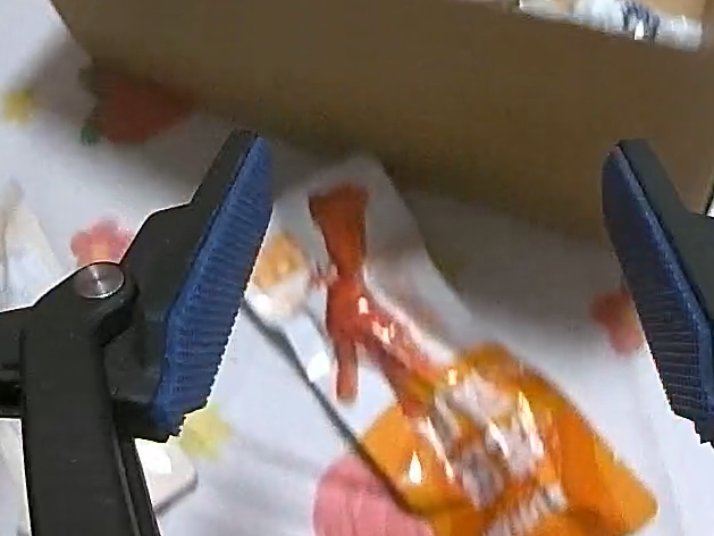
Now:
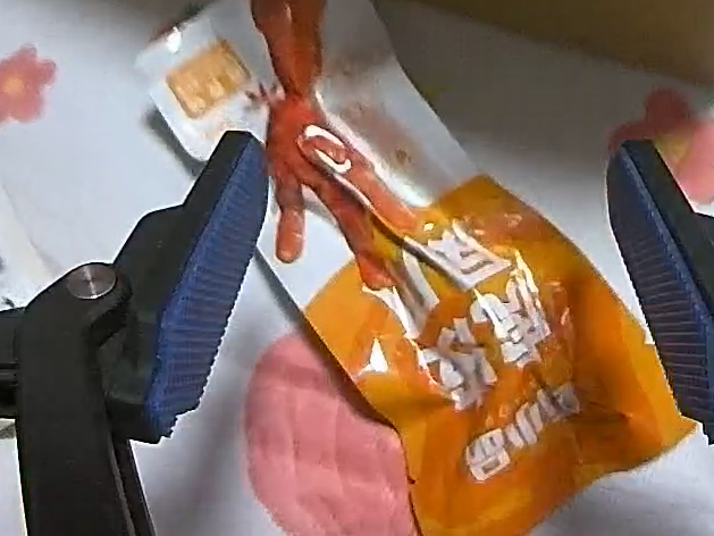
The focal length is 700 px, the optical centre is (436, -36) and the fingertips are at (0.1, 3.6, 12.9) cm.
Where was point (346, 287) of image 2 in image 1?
[391, 421]
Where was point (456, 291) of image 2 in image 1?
[474, 423]
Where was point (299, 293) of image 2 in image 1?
[355, 425]
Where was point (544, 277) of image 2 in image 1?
[539, 412]
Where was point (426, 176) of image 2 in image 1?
[449, 338]
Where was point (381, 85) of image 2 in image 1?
[413, 268]
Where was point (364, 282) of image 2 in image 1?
[405, 416]
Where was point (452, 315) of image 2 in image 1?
[471, 440]
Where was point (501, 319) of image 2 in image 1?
[507, 444]
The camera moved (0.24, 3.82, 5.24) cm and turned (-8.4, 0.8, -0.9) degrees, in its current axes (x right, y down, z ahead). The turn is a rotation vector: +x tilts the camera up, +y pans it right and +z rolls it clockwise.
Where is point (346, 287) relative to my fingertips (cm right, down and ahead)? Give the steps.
In image 1: (391, 421)
Lens distortion: too large to triangulate
Estimated depth ≈ 15.2 cm
Right of the camera ≈ -2.1 cm
Down from the camera ≈ 7.6 cm
Offset = (right, down, depth) − fingertips = (-2.1, 7.6, 15.2) − (0.1, 3.6, 12.9) = (-2.2, 4.0, 2.3) cm
Would closing now pinch that exact spot? no
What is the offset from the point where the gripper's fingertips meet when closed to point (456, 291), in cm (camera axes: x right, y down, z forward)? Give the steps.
In image 1: (474, 423)
Lens distortion: too large to triangulate
Estimated depth ≈ 14.2 cm
Right of the camera ≈ 0.4 cm
Down from the camera ≈ 7.2 cm
Offset = (right, down, depth) − fingertips = (0.4, 7.2, 14.2) − (0.1, 3.6, 12.9) = (0.3, 3.6, 1.3) cm
Would closing now pinch that exact spot? no
